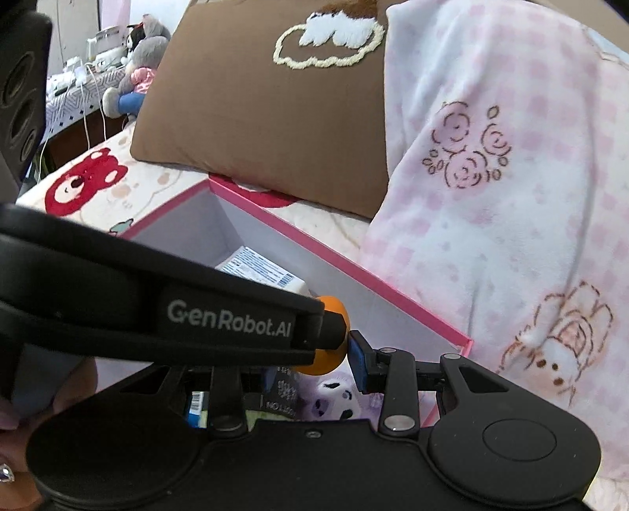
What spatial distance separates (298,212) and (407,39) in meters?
0.23

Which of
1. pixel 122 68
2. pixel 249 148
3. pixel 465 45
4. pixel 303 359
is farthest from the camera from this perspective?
pixel 122 68

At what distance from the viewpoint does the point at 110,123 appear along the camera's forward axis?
771 millimetres

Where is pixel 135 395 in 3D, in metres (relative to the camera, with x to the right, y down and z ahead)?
(-0.046, 0.032, 0.061)

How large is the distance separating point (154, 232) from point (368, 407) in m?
0.22

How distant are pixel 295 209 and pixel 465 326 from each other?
0.789 feet

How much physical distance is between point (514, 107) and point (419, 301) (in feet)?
0.50

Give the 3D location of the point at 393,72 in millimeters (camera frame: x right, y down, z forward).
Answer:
(66, -163, 192)

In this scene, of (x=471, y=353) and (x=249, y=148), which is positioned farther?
(x=249, y=148)

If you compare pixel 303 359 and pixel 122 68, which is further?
pixel 122 68

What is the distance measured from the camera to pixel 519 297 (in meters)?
0.16

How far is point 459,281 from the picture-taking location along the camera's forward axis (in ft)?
0.60

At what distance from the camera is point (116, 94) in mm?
659

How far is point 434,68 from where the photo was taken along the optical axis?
163mm

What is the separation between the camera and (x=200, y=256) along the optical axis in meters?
0.27

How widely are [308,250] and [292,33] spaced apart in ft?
0.87

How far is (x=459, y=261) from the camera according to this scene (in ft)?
0.60

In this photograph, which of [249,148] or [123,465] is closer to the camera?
[123,465]

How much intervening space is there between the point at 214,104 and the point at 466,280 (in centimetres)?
36.9

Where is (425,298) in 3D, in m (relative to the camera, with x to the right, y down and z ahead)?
(0.079, 0.019, 0.194)

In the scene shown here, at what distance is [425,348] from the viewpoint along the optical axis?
177 mm

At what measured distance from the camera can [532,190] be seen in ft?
0.47

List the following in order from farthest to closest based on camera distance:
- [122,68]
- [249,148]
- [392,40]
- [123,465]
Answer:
[122,68]
[249,148]
[392,40]
[123,465]
